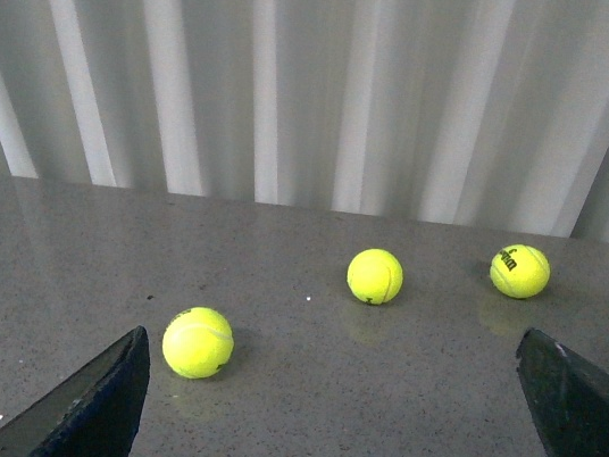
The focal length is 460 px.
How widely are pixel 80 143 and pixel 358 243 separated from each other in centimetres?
51.4

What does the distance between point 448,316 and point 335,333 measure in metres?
0.14

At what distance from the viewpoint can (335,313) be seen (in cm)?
53.8

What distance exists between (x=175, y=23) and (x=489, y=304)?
1.886ft

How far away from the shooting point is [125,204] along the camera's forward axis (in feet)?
2.48

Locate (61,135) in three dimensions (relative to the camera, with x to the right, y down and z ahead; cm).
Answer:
(-42.8, -16.3, 79.1)

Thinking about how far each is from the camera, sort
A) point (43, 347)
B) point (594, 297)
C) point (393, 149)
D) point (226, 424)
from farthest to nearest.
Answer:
point (393, 149)
point (594, 297)
point (43, 347)
point (226, 424)

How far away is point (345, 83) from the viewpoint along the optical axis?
674 mm

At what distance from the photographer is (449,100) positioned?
2.196ft

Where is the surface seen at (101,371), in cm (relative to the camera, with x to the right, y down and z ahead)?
(-3.7, 2.6, 8.0)

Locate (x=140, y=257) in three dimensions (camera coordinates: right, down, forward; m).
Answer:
(-0.227, 0.040, 0.618)

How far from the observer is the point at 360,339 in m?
0.50

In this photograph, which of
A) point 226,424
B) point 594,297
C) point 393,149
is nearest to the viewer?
point 226,424

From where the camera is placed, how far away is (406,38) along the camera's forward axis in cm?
63.6

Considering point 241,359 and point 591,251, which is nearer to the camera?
point 241,359

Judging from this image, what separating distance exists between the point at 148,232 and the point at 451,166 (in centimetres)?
47.4

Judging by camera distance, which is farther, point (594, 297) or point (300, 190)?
point (300, 190)

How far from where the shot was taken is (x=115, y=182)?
2.619 feet

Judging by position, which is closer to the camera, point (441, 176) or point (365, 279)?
point (365, 279)

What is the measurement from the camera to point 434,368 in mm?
469

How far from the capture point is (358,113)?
69.0 centimetres

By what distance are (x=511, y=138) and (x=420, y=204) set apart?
0.537ft

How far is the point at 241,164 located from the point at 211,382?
16.56 inches
